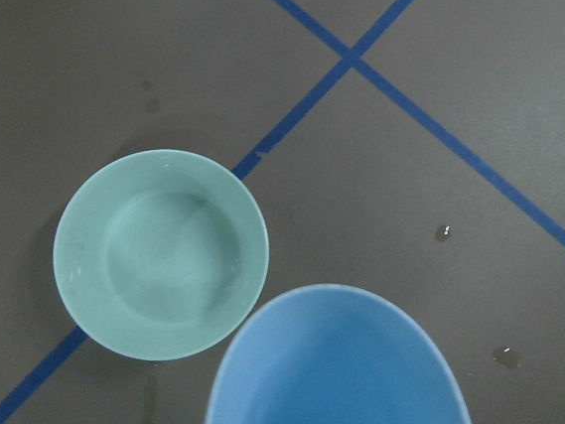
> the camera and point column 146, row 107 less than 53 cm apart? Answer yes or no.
yes
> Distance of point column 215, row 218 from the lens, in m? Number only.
0.302
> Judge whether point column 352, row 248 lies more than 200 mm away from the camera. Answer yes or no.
yes
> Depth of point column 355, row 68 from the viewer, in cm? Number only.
33.6
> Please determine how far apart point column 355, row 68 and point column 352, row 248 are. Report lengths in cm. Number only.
13.4
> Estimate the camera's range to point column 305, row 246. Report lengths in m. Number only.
0.311
